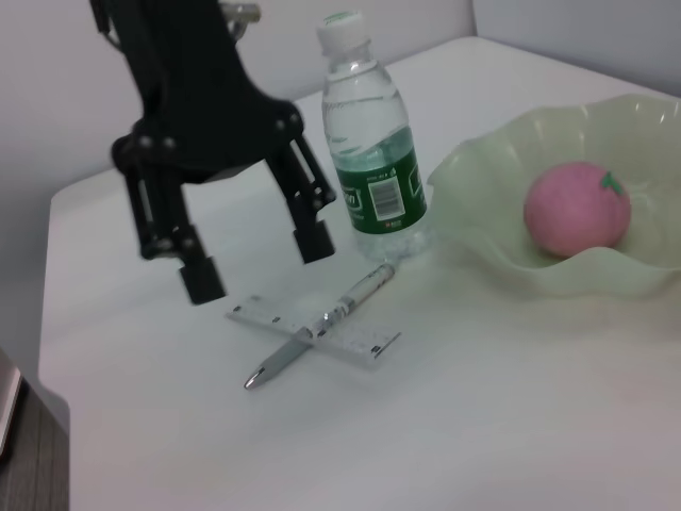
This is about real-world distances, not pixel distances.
the spot at pixel (275, 357) distance from the spot at pixel (28, 27) ... 53.2 centimetres.
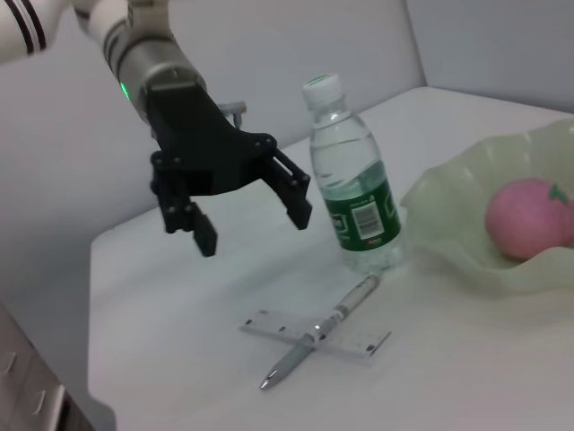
the ruler at (270, 325) distance from the bottle at (354, 193) ... 13.5 centimetres.
